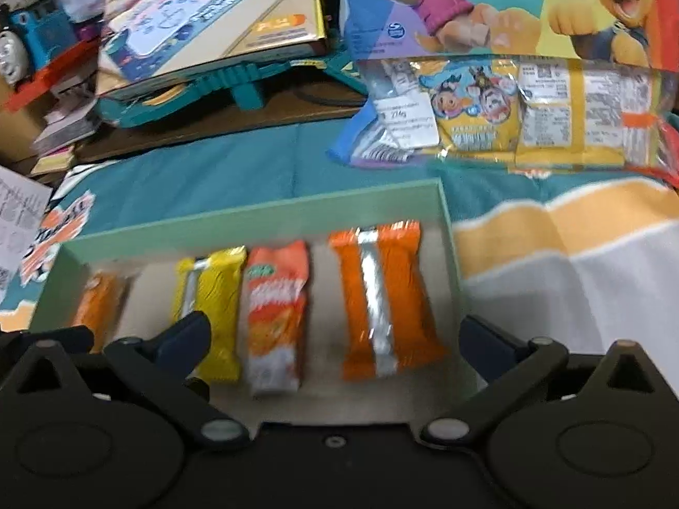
The distance from the camera to the yellow pack seen at <210, 302> is 29 cm.
The orange-and-white cracker pack seen at <275, 317> measures 4 cm across.
Of the small orange pack seen at <98, 304> and the large cartoon-dog snack bag, the more distant from the viewpoint is the small orange pack.
